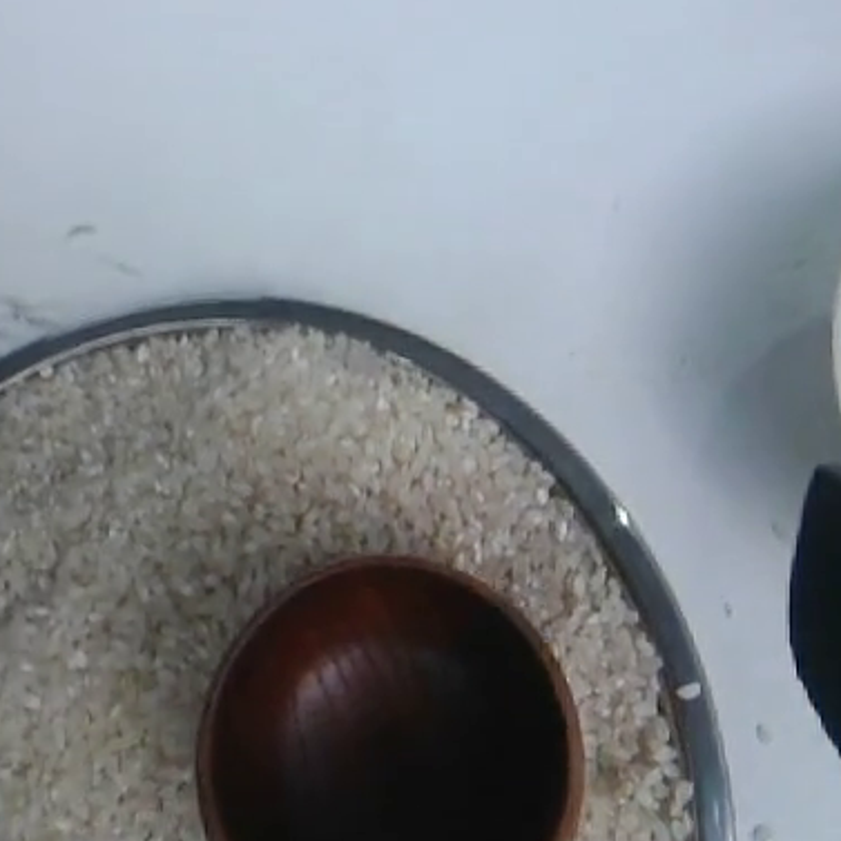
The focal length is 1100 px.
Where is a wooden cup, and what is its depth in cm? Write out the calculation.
Pixel: (389, 726)
Edges: (201, 722), (578, 722)
Size in the image = 578 − 201 = 377 px
Actual size ≈ 7.4 cm
Depth = focal length × actual size / size in the image = 1100 × 7.4 / 377 = 21.6 cm
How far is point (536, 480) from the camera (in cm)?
25.9
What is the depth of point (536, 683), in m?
0.223
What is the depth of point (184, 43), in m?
0.367
